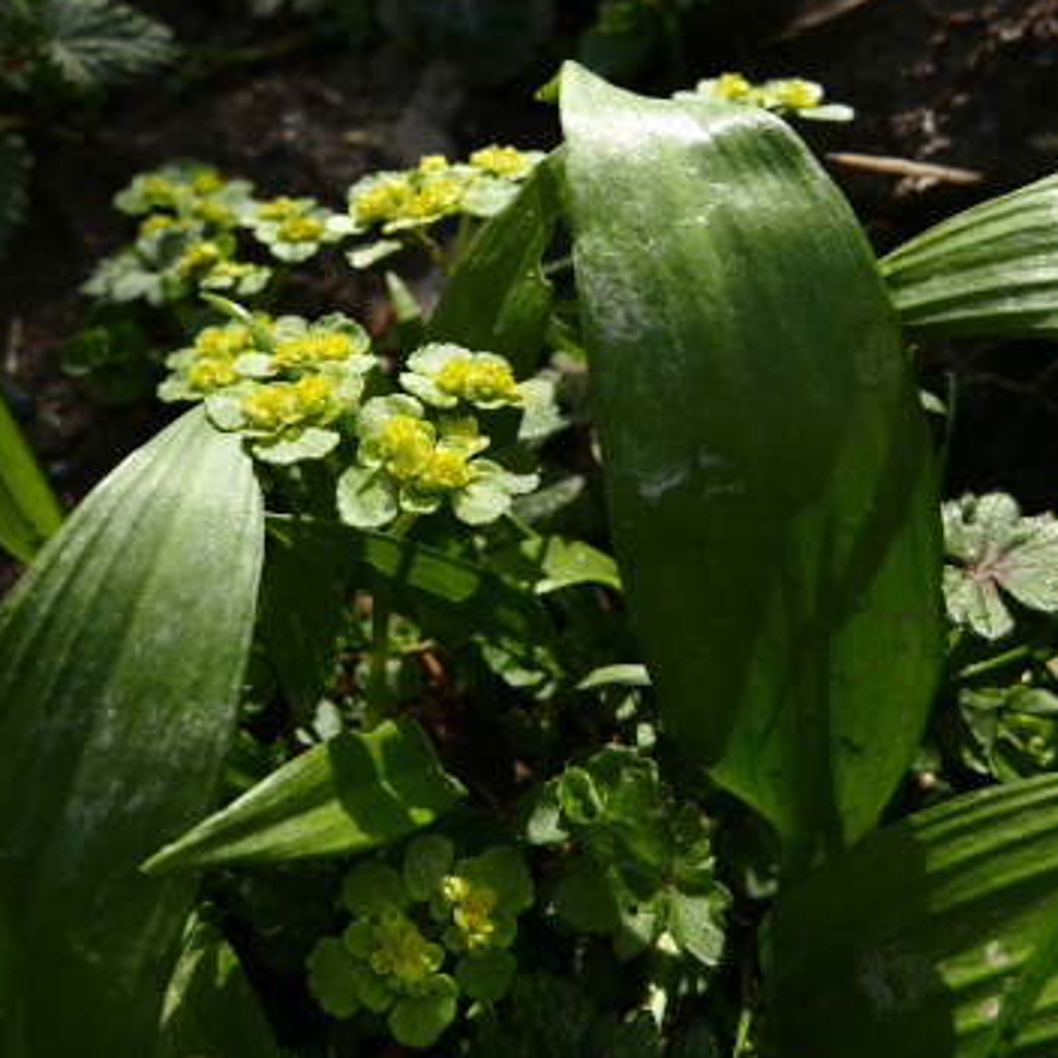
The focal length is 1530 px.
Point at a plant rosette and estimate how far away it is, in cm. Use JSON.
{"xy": [407, 945], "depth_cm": 23.8}
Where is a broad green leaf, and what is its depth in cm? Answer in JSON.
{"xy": [55, 834], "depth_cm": 22.8}
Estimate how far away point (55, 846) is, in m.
0.228
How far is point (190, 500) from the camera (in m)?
0.247
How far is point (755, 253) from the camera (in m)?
0.247
